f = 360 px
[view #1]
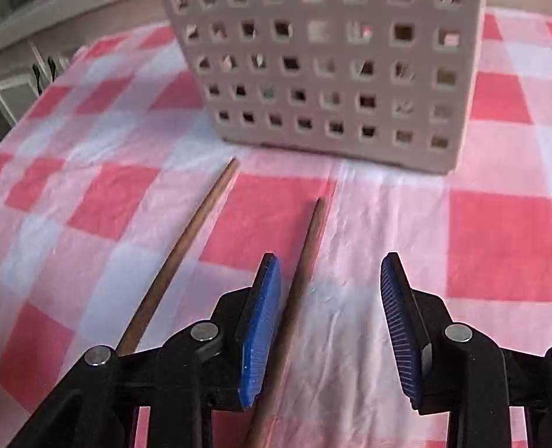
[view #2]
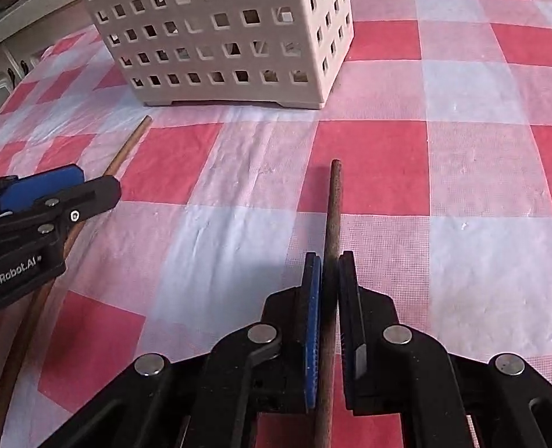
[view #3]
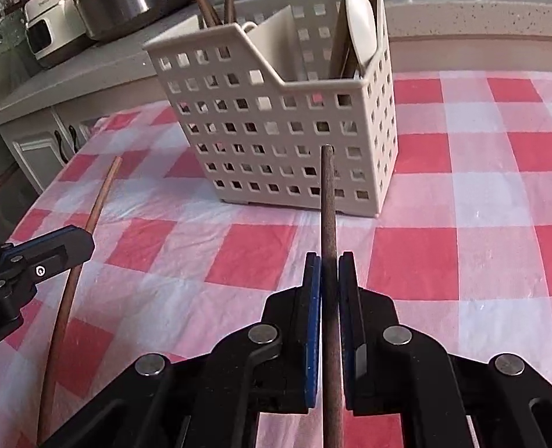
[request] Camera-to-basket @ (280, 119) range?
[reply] 21.4 centimeters
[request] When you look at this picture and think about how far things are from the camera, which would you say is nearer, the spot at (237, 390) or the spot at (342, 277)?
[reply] The spot at (237, 390)
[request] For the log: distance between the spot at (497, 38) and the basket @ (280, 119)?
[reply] 29.9 centimeters
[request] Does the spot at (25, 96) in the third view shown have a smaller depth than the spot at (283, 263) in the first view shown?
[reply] No
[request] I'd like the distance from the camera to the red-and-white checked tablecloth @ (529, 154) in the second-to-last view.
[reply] 13.5 centimeters
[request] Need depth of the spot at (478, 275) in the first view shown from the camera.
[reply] 13.3 centimeters
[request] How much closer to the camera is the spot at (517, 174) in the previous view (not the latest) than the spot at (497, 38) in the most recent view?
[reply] 17.6 centimeters
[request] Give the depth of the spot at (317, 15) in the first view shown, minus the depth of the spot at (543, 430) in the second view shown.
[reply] 7.3 centimeters
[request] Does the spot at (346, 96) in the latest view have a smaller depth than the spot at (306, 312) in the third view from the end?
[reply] No
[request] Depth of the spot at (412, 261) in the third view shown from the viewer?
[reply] 21.5 centimeters
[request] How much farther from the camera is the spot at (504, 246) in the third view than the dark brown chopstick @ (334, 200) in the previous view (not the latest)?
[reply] 5.1 centimeters
